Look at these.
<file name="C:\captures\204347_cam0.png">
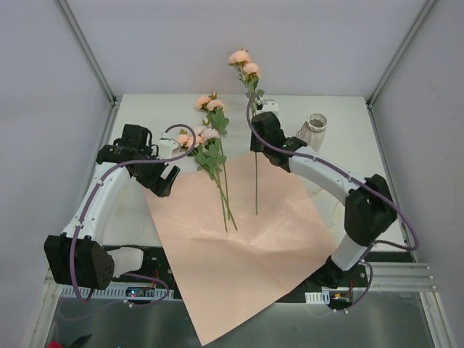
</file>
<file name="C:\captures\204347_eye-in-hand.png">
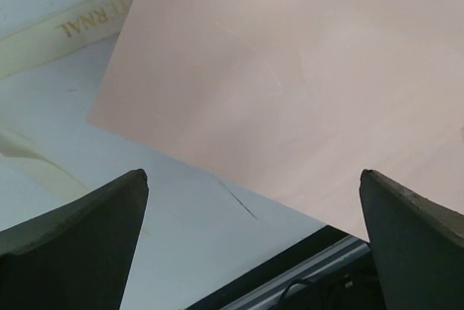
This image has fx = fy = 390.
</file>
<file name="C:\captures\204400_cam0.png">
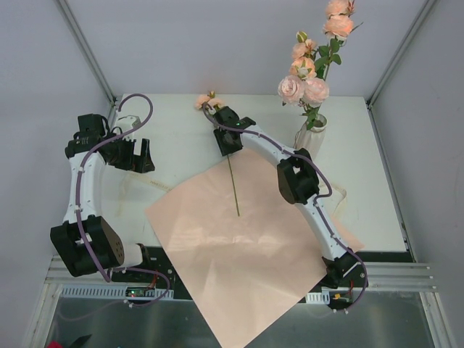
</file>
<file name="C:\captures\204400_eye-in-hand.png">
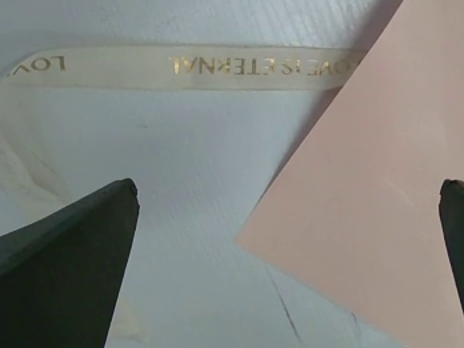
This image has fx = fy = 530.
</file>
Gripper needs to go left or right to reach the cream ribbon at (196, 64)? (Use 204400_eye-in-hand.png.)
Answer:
left
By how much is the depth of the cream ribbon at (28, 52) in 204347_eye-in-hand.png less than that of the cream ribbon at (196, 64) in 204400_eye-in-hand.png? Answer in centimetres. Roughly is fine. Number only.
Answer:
4
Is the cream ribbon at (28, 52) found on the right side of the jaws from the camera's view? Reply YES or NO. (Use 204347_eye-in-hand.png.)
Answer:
NO
